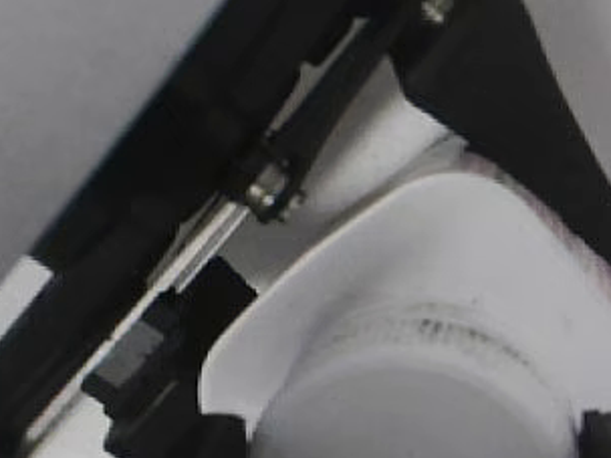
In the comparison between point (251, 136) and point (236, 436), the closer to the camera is point (236, 436).
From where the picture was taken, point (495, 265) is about 127 millimeters away.
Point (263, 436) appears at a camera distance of 110 millimeters.
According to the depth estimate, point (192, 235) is 178 millimeters from the camera.
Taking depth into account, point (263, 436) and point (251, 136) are 49 millimeters apart.
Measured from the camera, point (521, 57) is 151 millimeters away.
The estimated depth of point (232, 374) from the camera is 142 millimeters.
